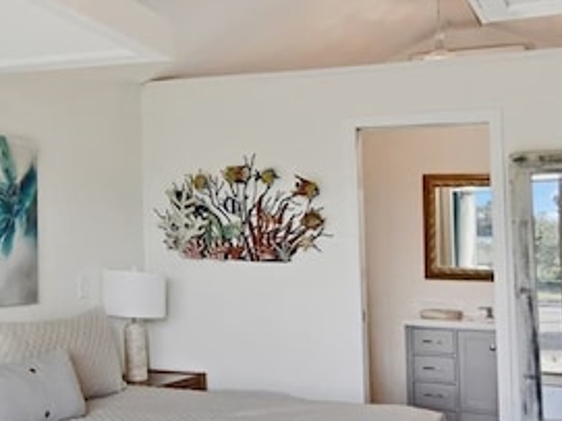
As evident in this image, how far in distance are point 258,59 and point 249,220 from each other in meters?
0.99

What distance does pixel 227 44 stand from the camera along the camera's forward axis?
462 centimetres

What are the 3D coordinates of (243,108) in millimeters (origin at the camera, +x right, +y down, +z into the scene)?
(-227, -608, 4807)

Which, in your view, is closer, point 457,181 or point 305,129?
point 305,129

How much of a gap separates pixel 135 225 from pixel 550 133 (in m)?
2.45

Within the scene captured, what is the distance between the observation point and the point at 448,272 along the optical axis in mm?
5862

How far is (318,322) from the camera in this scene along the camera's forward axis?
4.61m

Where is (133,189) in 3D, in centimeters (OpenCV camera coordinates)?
(-91, -13, 489)

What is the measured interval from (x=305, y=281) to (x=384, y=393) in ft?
5.75

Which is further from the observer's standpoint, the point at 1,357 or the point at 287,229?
the point at 287,229

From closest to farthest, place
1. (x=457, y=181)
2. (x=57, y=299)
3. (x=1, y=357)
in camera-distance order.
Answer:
1. (x=1, y=357)
2. (x=57, y=299)
3. (x=457, y=181)

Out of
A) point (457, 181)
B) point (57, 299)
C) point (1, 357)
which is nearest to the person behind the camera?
point (1, 357)

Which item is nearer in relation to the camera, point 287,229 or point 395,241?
point 287,229

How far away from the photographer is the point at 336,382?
4.56 meters

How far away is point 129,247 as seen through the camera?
15.8 feet

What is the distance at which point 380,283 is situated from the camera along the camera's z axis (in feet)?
20.1

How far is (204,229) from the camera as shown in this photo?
4851 mm

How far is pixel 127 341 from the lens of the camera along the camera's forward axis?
14.6 feet

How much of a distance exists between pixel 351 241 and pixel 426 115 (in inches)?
32.0

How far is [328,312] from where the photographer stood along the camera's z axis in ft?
15.1

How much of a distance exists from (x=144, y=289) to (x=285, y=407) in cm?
136

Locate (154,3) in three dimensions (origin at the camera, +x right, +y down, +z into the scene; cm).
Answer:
(-64, -104, 401)

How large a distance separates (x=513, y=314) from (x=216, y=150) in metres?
1.97
